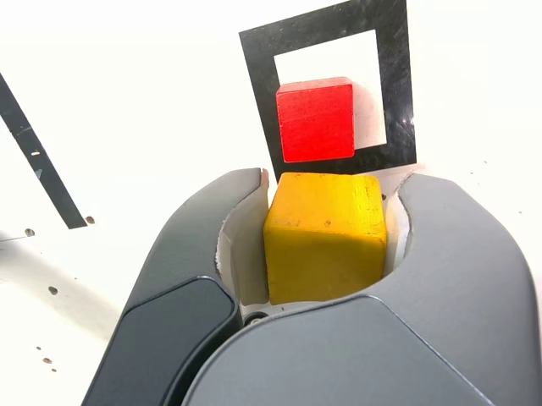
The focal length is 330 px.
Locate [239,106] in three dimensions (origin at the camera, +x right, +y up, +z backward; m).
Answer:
(-0.020, 0.065, -0.222)

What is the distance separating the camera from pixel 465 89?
20.1 centimetres

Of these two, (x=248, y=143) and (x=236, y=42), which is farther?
(x=248, y=143)

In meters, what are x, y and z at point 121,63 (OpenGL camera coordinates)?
(-0.098, 0.093, -0.218)

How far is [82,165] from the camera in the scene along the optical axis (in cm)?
25.6

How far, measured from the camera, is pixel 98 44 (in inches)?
8.43

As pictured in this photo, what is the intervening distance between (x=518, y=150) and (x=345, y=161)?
0.366ft

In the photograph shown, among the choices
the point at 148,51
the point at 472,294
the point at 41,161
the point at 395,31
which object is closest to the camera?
the point at 472,294

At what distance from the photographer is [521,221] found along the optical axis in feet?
0.773

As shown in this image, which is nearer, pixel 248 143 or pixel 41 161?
pixel 248 143

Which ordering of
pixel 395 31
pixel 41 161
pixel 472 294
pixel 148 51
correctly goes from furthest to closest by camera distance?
1. pixel 41 161
2. pixel 148 51
3. pixel 395 31
4. pixel 472 294

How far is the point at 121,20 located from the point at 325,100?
5.52 inches

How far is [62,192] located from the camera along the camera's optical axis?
270 millimetres

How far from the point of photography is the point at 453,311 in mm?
58

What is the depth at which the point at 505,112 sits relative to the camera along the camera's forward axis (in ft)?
0.672

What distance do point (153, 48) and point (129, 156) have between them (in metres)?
0.080

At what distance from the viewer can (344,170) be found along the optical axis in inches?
9.23

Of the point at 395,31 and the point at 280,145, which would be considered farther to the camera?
the point at 280,145

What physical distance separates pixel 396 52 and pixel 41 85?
0.240m

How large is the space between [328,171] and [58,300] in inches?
11.68

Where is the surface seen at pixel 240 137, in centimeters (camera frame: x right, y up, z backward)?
(-1.9, 4.6, -23.1)

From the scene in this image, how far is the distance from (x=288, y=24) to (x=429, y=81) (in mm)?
93

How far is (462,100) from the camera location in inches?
8.04
